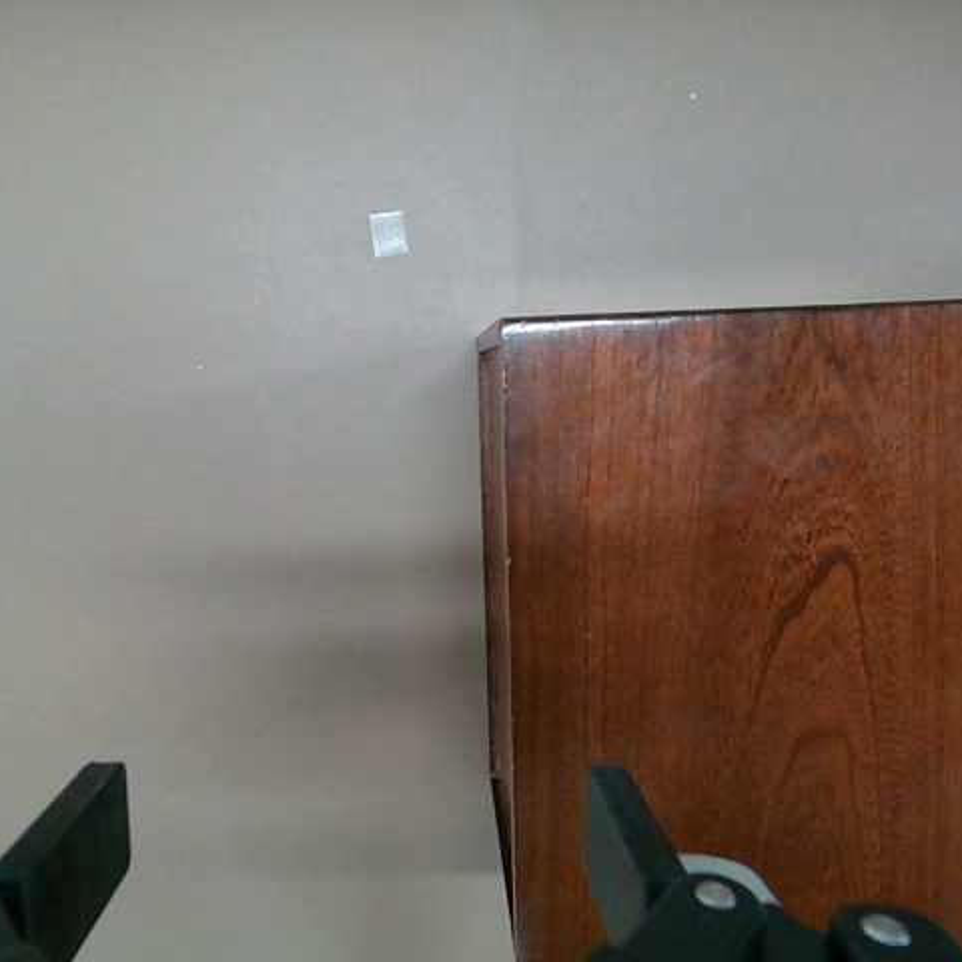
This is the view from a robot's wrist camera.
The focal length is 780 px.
Query: With respect to the gripper, is the box at (760, 622) located on the left or on the right?
Result: Going by the photo, right.
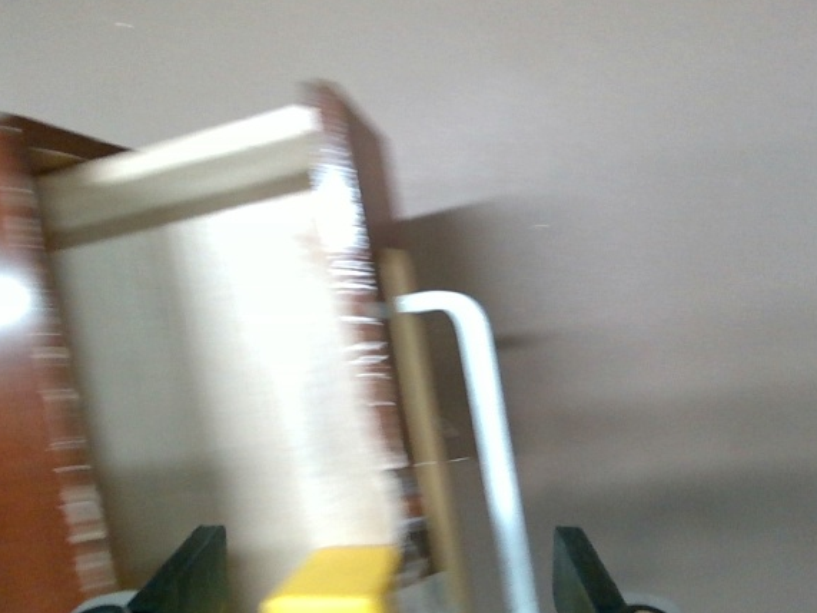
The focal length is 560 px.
Query: With respect to the gripper, is the yellow block at (331, 607) located on the left or on the right?
Result: Going by the photo, left.
